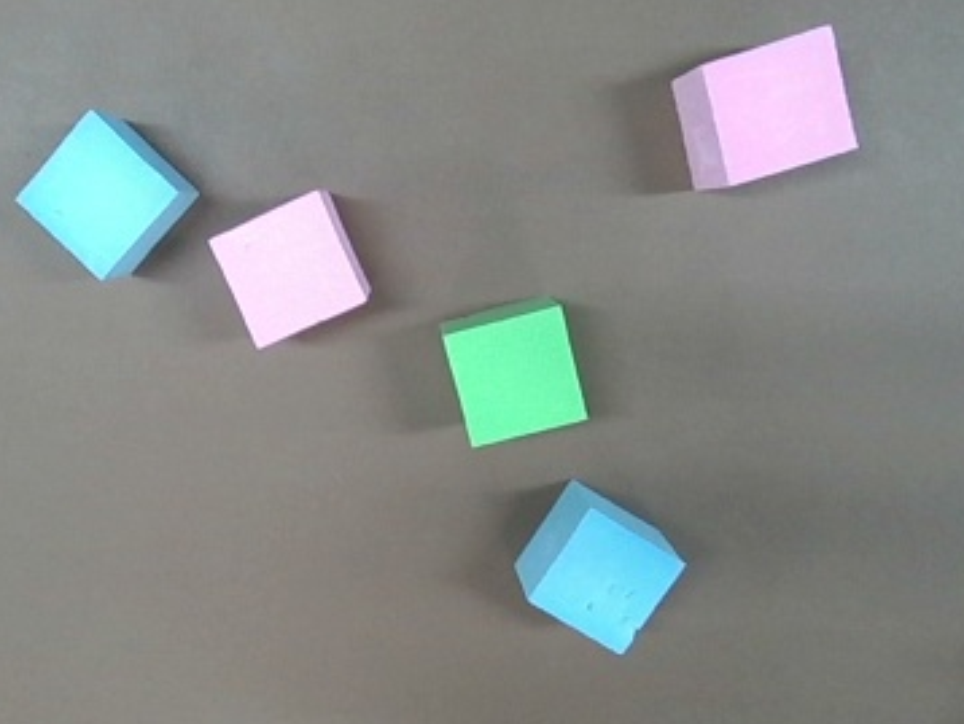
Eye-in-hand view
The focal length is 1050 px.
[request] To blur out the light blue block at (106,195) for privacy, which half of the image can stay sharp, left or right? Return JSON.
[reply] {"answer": "right"}
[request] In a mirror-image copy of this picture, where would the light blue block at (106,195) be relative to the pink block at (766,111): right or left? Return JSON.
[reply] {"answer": "right"}
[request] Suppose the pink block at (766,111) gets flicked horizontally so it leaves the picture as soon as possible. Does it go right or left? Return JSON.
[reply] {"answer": "right"}
